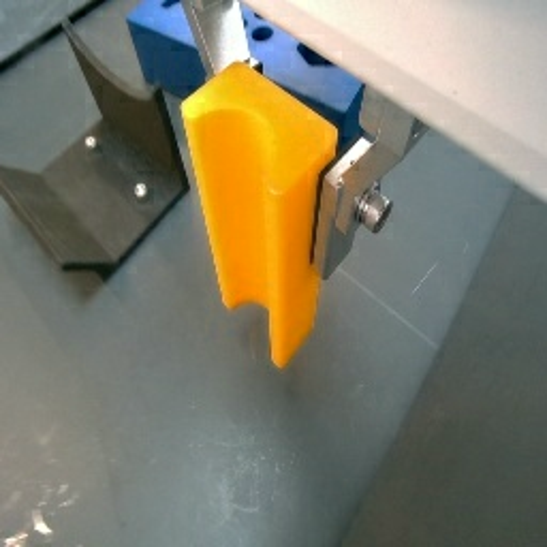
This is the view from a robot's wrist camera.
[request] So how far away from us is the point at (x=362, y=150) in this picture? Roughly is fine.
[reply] 106mm
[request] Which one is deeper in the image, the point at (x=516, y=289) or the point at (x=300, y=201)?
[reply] the point at (x=516, y=289)
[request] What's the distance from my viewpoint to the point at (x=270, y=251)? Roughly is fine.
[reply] 125mm
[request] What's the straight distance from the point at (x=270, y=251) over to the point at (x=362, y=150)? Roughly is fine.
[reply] 42mm
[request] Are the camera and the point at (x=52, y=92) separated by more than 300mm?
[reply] yes
